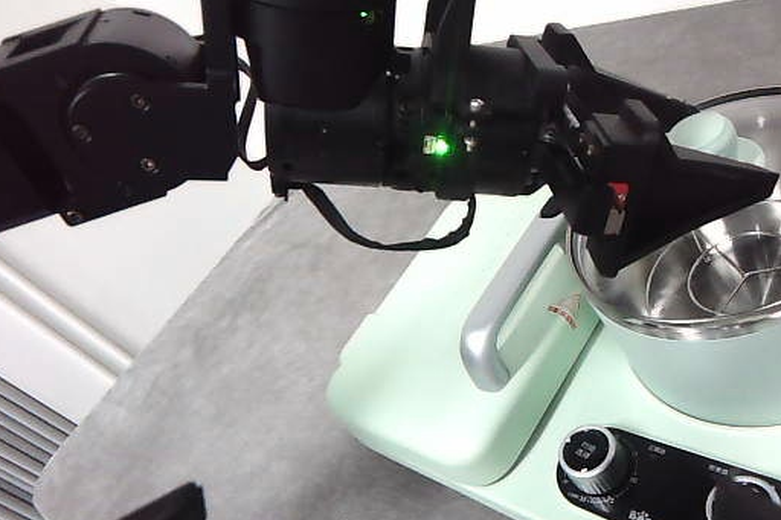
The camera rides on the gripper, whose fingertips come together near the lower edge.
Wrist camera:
How far apart are the jaw tips and the pot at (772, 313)? (in metres) 0.217 metres
Is the gripper going to be short of the lid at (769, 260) even after moving 0.1 metres in the direction it points? Yes
Figure out whether the lid lies left or right of the hand. Right
